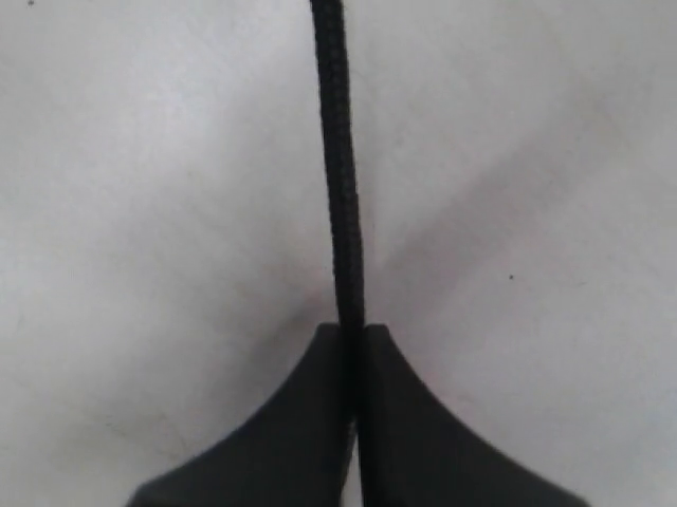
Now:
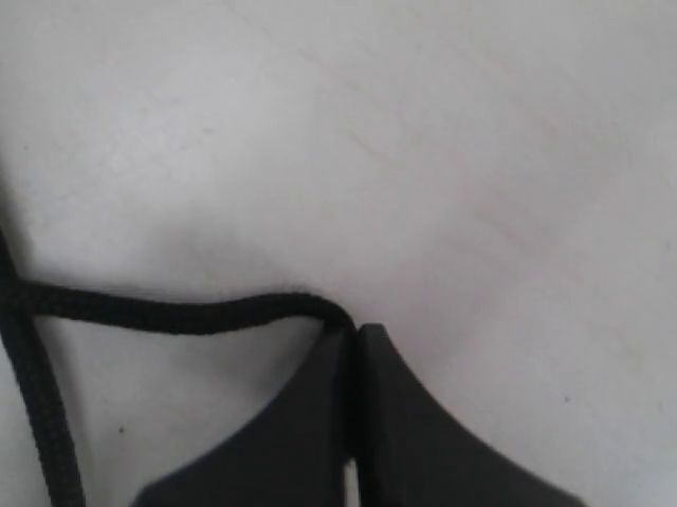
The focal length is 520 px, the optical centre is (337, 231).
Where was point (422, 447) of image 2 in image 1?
on the gripper
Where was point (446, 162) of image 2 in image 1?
out of view
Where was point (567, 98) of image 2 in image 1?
out of view
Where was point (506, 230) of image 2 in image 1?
out of view
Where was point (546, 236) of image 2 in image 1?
out of view
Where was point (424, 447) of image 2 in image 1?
on the gripper
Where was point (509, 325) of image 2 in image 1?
out of view
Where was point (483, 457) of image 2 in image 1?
on the gripper
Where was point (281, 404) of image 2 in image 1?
on the gripper
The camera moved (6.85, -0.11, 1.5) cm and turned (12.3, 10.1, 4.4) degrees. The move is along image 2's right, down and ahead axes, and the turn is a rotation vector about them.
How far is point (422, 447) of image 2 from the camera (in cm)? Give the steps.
Same point in image 1: it moves with the camera, so can't triangulate
Depth: about 6.9 cm
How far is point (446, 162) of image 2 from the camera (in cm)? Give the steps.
Same point in image 1: out of view, so can't triangulate
Depth: about 12.9 cm
